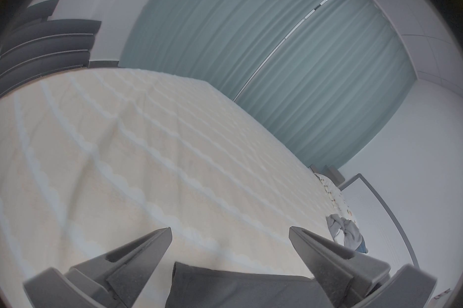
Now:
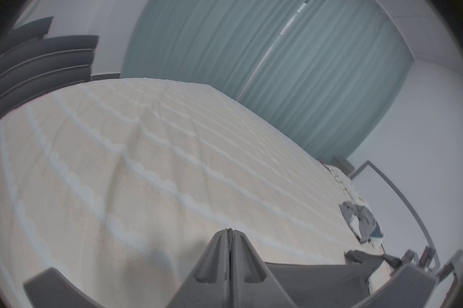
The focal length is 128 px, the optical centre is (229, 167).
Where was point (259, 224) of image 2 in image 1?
[235, 240]
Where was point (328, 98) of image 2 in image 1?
[326, 107]
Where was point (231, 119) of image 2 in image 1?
[222, 120]
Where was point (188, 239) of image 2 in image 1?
hidden
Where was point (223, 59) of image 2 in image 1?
[224, 57]
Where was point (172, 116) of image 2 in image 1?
[156, 113]
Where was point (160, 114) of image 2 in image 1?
[143, 110]
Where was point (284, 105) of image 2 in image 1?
[281, 110]
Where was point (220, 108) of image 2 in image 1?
[213, 107]
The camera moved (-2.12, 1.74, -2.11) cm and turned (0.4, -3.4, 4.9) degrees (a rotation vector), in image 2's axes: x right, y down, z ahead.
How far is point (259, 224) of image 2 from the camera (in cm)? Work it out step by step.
Match in image 1: (235, 240)
Lens distortion: too large to triangulate
Depth ≈ 19.7 cm
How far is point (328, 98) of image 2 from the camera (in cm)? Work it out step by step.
Match in image 1: (326, 107)
Lens distortion: too large to triangulate
Depth ≈ 111.8 cm
